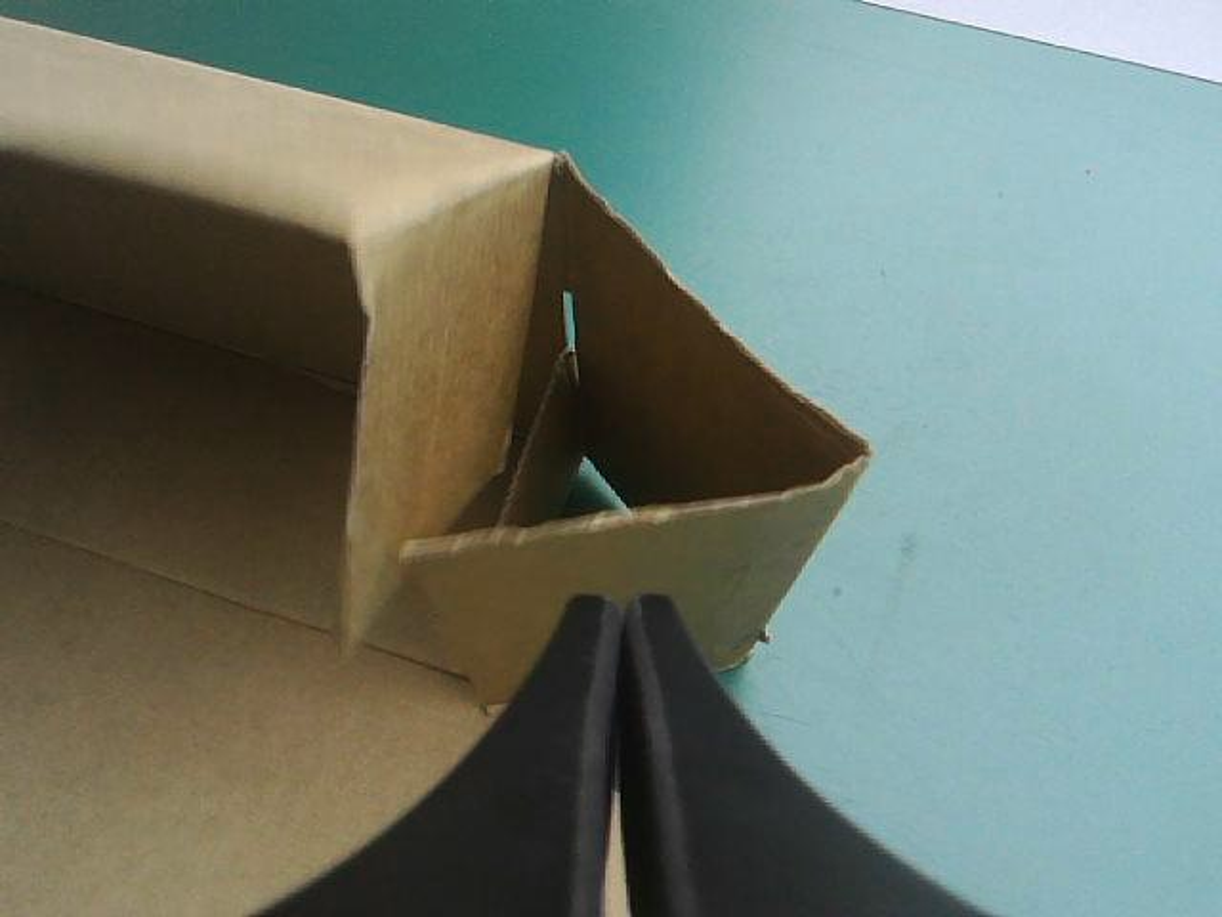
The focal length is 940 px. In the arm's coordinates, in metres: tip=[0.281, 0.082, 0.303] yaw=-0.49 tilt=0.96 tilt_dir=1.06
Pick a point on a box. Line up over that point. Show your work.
Box: at (302, 411)
Going straight down, the gripper lands at: (587, 899)
Gap right in the picture: about -0.126 m
Gap up in the picture: about 0.182 m
Picture right, in the arm's axes = (cos(yaw), sin(yaw)) = (cos(-0.49), sin(-0.49)) = (0.882, -0.471)
Picture up, in the arm's axes = (-sin(yaw), cos(yaw)) = (0.471, 0.882)
Move = gap right * picture right + gap up * picture up = -0.126 * (0.882, -0.471) + 0.182 * (0.471, 0.882) = (-0.025, 0.220) m
Goal = tip + move = (0.281, 0.082) + (-0.025, 0.220) = (0.256, 0.302) m
Distance to move = sqrt((-0.025)^2 + 0.220^2) = 0.221 m
Already lined up (within 0.02 m)? 0.221 >= 0.02, so no
